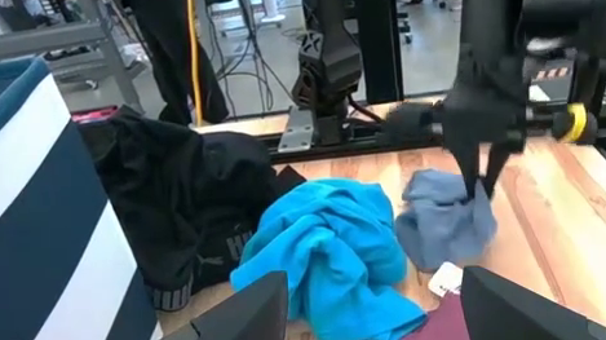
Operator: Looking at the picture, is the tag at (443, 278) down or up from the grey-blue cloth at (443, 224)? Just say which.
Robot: down
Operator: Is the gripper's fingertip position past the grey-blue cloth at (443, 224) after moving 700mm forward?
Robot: Yes.
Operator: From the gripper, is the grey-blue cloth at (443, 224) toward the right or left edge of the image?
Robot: right
